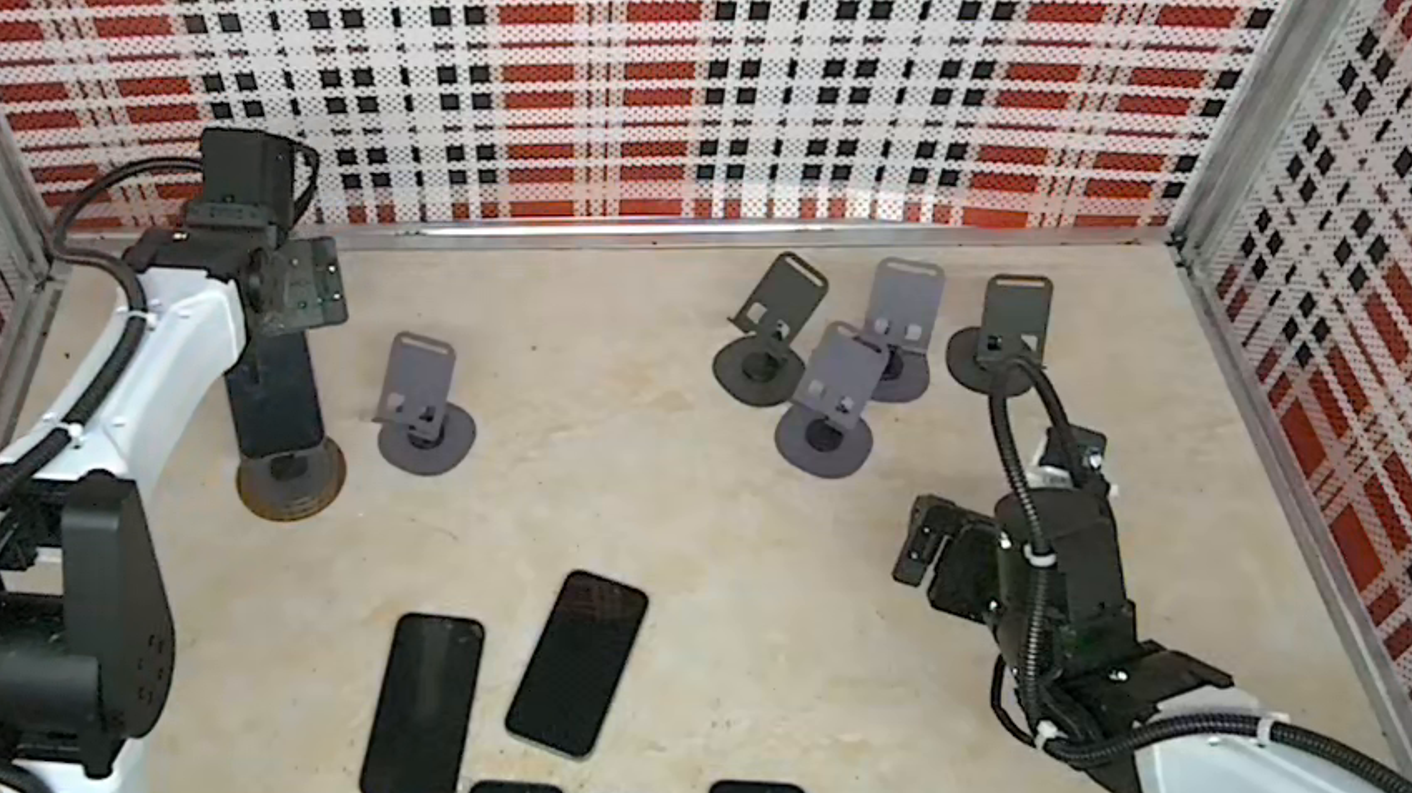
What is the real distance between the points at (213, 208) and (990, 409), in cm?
48.3
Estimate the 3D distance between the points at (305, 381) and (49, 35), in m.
0.410
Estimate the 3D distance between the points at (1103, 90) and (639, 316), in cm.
48.9
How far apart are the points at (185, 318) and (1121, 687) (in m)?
0.536
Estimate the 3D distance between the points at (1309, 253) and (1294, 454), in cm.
18.4
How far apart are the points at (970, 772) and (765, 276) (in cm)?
43.3
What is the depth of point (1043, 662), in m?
0.674
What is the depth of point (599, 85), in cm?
115.7
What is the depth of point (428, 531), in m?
1.025
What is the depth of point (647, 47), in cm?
112.6
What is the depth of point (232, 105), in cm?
116.5
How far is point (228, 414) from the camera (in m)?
0.976
